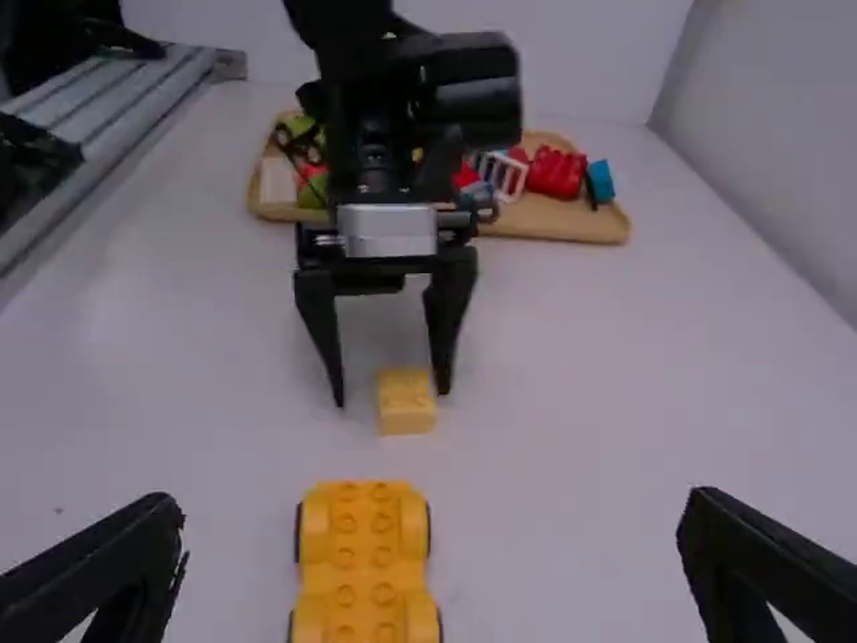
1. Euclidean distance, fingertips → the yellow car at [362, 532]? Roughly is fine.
roughly 15 centimetres
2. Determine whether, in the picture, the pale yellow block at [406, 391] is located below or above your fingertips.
In the picture, the pale yellow block at [406, 391] is above the fingertips.
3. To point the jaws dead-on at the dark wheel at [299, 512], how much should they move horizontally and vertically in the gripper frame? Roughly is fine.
The gripper should go 6 centimetres left and 11 centimetres down.
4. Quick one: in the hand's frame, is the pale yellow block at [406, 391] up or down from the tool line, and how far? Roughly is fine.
It's 10 centimetres down.
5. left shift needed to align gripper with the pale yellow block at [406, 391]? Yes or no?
yes
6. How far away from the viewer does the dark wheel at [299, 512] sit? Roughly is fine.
Roughly 24 centimetres from the viewpoint.
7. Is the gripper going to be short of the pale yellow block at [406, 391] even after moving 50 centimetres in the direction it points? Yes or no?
no
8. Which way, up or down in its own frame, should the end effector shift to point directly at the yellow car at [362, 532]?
It's down in the gripper's frame.
